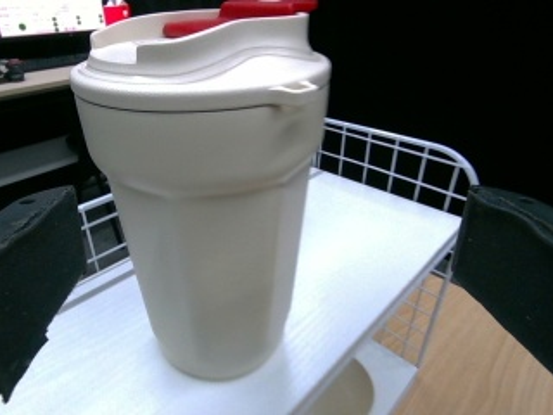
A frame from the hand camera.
Question: Is the separation between the point at (94, 90) and the camera under 0.05 m?
A. Yes B. No
Answer: B

Question: Is the separation between the point at (465, 315) and the camera under 0.8 m?
A. Yes B. No
Answer: A

Question: Is the separation between the point at (146, 389) and the camera under 0.3 m?
A. No B. Yes
Answer: B

Question: Is the separation between the tumbler at (209, 173) and the camera under 0.09 m?
A. No B. Yes
Answer: A

Question: Is the separation between the point at (235, 146) and the camera under 0.06 m?
A. Yes B. No
Answer: B

Question: Is the separation between the point at (465, 386) and the camera under 0.6 m?
A. Yes B. No
Answer: A

Question: If I'm looking through this camera, how far away is the point at (154, 236)?
A. 0.134 m B. 0.074 m
Answer: A

Question: If you stretched a string from the tumbler at (209, 173) straight to the point at (94, 90), how long would it be?
A. 0.086 m B. 0.043 m
Answer: B

